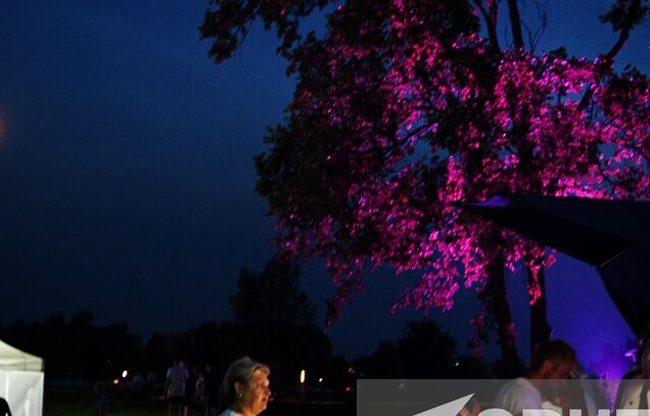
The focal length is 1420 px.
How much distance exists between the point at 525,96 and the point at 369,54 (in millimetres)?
2089

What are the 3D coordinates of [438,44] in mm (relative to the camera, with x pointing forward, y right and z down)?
(17936, 1440, -2066)

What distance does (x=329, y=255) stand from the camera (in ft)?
63.4

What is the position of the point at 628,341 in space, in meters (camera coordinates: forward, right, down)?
(15.13, 3.19, 1.40)

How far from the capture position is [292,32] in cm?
1908

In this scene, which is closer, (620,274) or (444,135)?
(620,274)

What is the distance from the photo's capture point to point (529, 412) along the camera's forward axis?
919cm

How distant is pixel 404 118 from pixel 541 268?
8.73 ft

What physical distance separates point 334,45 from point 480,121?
219 centimetres

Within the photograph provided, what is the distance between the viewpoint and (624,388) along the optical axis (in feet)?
33.9

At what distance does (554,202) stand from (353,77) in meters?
9.25

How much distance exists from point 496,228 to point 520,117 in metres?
1.48

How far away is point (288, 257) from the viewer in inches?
770

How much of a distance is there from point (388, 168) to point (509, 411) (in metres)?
9.53

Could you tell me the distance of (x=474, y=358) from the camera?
492 inches

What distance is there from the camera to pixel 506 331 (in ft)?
64.3

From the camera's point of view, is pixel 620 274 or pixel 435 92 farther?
pixel 435 92

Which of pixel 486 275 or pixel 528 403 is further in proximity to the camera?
pixel 486 275

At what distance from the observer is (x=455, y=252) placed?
1901 cm

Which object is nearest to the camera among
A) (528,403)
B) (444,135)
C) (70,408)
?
(528,403)

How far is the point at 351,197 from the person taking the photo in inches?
739

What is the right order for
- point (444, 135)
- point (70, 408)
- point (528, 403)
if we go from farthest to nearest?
point (70, 408)
point (444, 135)
point (528, 403)

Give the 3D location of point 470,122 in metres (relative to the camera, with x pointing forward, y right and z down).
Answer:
(17.98, 1.84, -1.08)
